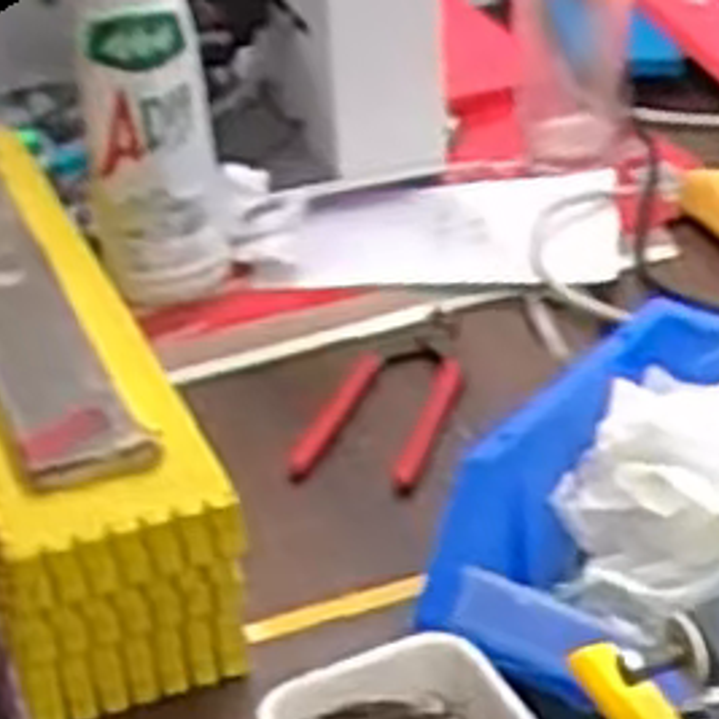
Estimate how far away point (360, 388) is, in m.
0.756
